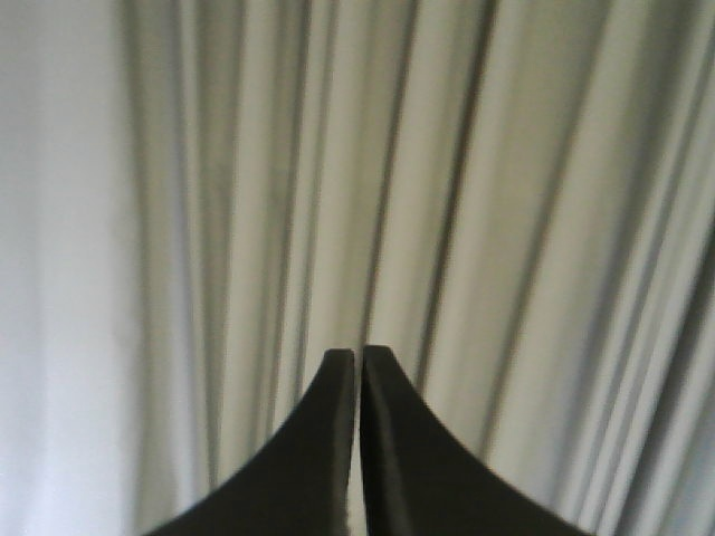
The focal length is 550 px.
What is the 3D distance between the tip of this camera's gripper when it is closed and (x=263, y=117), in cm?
74.4

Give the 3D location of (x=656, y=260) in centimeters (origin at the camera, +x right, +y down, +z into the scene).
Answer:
(45.0, 1.7, 85.1)

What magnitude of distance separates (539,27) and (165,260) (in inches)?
25.82

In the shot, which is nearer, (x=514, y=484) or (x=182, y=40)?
(x=182, y=40)

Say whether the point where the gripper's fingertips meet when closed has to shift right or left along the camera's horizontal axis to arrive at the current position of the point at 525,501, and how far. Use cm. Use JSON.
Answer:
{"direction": "right", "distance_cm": 1.9}

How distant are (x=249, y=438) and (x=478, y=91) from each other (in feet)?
2.364

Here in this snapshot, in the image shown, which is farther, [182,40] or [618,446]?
[618,446]

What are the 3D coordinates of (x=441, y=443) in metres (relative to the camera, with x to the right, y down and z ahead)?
(0.012, 0.028, 0.079)

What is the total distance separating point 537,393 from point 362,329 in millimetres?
313

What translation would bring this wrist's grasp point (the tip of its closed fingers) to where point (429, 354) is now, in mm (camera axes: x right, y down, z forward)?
(116, 148, 818)

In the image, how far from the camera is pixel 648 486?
37.65 inches

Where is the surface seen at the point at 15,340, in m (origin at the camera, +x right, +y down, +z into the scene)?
(-0.518, 0.135, 0.831)

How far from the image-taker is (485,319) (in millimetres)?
932

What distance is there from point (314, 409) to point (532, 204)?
2.760 feet

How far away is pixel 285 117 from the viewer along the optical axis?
841 mm

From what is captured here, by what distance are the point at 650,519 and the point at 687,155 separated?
630 mm

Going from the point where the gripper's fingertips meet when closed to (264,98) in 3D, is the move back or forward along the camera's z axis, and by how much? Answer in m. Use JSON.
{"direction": "forward", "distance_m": 0.684}

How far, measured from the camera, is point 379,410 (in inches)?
3.55

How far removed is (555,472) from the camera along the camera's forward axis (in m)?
1.001

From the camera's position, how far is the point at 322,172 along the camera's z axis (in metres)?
0.819

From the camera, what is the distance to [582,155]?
822 mm

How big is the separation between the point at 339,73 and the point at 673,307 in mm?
626

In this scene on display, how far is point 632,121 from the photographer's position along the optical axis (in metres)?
0.814

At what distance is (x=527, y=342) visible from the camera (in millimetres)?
908
